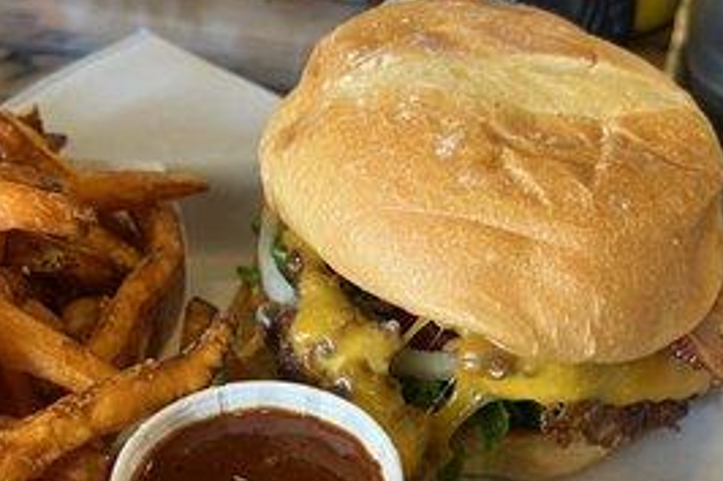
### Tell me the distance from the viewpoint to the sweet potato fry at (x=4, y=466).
40.1cm.

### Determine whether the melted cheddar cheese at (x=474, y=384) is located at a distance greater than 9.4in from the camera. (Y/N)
Y.

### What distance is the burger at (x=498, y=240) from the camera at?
42.6cm.

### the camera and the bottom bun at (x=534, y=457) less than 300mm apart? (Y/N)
N.

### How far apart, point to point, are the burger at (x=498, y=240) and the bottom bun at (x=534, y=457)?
6.1cm.

